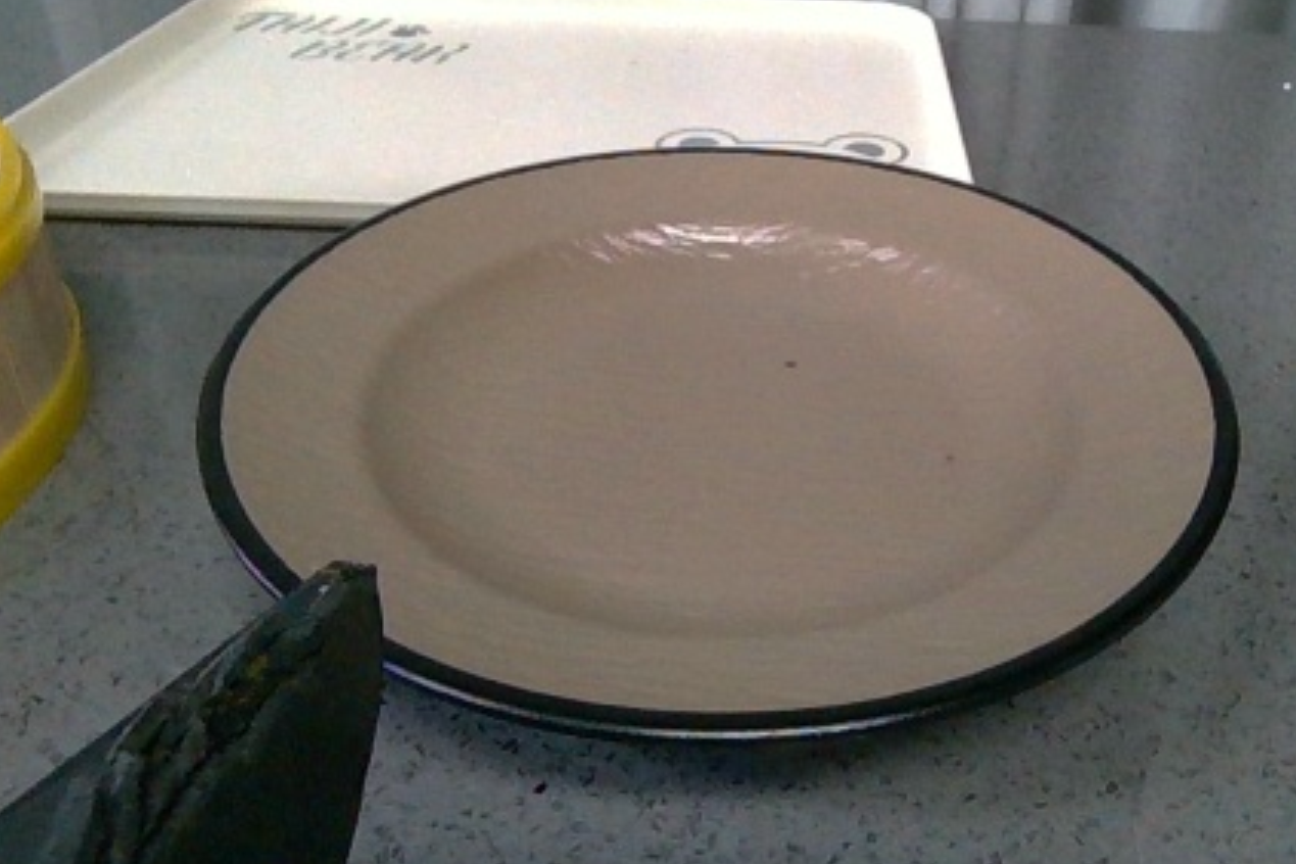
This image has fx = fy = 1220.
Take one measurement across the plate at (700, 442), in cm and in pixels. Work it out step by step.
Real span ≈ 20.6 cm
Opposite edges: (200, 444), (1236, 444)
Span in pixels = 1236 − 200 = 1036 px
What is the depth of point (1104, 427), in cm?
26.7
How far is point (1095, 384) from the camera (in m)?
0.281
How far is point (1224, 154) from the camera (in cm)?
51.9
